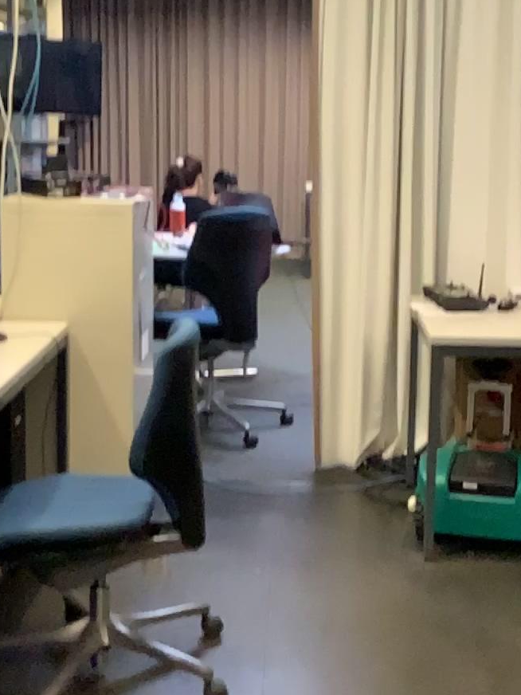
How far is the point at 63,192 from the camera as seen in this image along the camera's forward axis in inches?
175

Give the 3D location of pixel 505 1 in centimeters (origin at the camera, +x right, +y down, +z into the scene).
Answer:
(92, -130, 464)

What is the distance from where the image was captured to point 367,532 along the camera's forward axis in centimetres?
435

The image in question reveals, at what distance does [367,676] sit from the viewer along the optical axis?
10.7 feet

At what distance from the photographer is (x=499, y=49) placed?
4.68 meters

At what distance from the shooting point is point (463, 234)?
15.9 feet

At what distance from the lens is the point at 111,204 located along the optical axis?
4.10 meters

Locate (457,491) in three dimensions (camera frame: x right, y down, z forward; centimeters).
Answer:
(65, 48, 418)

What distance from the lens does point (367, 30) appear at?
15.3 ft

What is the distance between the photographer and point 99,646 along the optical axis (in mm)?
3335

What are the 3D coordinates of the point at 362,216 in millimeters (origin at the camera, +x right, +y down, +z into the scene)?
(387, -500, 4799)

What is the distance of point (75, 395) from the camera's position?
4.21 meters
